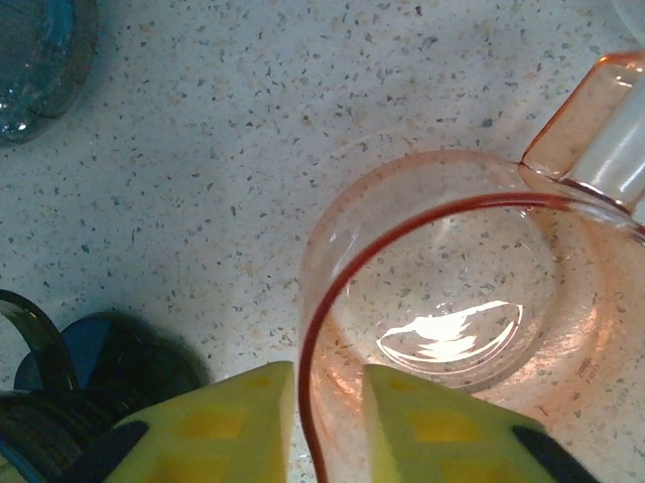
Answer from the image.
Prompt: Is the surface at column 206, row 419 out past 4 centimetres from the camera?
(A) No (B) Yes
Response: B

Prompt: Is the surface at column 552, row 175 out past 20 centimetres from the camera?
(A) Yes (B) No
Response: B

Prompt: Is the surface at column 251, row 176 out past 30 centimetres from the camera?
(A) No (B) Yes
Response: A

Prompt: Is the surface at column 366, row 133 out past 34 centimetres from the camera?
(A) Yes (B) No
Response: B

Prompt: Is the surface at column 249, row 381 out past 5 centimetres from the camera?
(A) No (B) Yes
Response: B

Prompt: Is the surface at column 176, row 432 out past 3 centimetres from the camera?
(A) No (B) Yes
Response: B

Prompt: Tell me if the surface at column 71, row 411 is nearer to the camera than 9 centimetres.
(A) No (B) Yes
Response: A

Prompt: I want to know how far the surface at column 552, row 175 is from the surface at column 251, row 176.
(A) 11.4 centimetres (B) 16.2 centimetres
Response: A

